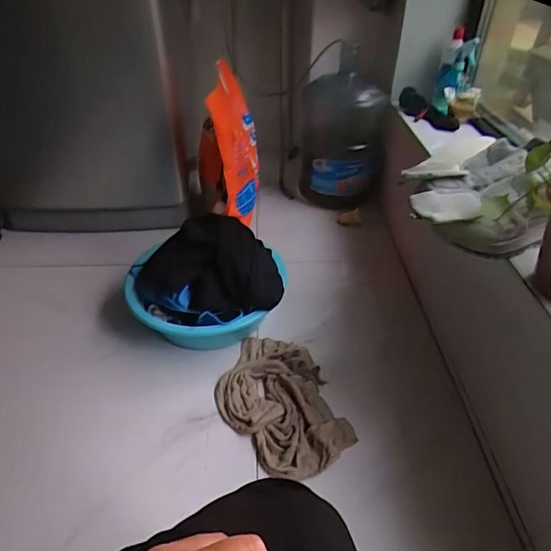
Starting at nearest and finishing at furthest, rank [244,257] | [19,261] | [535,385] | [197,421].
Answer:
[535,385], [197,421], [244,257], [19,261]

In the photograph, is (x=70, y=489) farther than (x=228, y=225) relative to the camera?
No

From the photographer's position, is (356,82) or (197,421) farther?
(356,82)

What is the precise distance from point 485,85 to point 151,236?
1.057 meters

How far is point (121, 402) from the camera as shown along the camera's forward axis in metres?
0.892

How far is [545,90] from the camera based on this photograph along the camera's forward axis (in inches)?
48.63

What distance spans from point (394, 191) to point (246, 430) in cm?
86.5

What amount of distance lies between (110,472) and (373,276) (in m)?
0.769

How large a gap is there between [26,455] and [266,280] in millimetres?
564

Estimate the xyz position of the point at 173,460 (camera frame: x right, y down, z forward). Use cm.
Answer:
(-18.6, 33.9, 78.5)

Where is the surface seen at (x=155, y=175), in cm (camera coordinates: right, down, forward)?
(-36.9, -30.7, 131.5)

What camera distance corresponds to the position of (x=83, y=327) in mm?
1032

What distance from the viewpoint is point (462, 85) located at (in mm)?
1200

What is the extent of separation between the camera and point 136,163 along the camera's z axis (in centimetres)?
129.6

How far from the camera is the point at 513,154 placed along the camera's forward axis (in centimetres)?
76.8

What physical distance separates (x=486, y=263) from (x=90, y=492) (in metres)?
0.793

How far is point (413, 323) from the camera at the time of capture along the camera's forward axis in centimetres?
103.4

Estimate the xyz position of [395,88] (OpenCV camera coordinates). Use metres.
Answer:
(0.367, -0.570, 1.308)

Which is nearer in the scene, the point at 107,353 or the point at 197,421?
the point at 197,421

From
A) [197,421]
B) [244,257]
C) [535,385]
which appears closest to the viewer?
[535,385]

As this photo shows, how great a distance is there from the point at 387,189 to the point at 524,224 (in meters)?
0.697

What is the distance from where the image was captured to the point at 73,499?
749 millimetres

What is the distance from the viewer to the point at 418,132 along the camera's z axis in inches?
46.62
